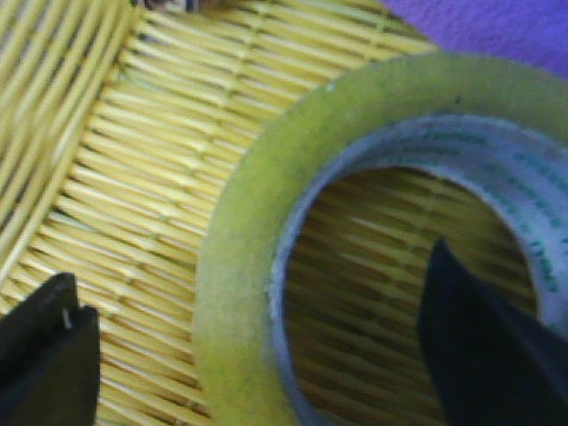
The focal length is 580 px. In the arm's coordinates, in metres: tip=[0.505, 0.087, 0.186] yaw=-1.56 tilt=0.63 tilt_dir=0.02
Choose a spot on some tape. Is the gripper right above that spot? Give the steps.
Tape: at (499, 127)
Spot straight below the gripper: (258, 311)
Error right in the picture ≈ 0.053 m
Error up in the picture ≈ 0.037 m
Picture right, in the arm's axes = (cos(yaw), sin(yaw)) = (cos(-1.56), sin(-1.56)) = (0.011, -1.000)
Picture up, in the arm's axes = (-sin(yaw), cos(yaw)) = (1.000, 0.011)
Move = error right × picture right + error up × picture up = 0.053 × (0.011, -1.000) + 0.037 × (1.000, 0.011) = (0.038, -0.053) m
Goal = tip + move = (0.505, 0.087) + (0.038, -0.053) = (0.543, 0.034) m
Distance to move = √(0.038² + (-0.053)²) = 0.065 m
Lined up (within 0.02 m)? 0.065 ≥ 0.02, so no
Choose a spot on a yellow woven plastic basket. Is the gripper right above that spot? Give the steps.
Yellow woven plastic basket: at (60, 127)
Spot straight below the gripper: (258, 311)
Error right in the picture ≈ -0.058 m
Error up in the picture ≈ 0.055 m
Picture right, in the arm's axes = (cos(yaw), sin(yaw)) = (cos(-1.56), sin(-1.56)) = (0.011, -1.000)
Picture up, in the arm's axes = (-sin(yaw), cos(yaw)) = (1.000, 0.011)
Move = error right × picture right + error up × picture up = -0.058 × (0.011, -1.000) + 0.055 × (1.000, 0.011) = (0.054, 0.059) m
Goal = tip + move = (0.505, 0.087) + (0.054, 0.059) = (0.559, 0.146) m
Distance to move = √(0.054² + 0.059²) = 0.080 m
Lined up (within 0.02 m)? 0.080 ≥ 0.02, so no
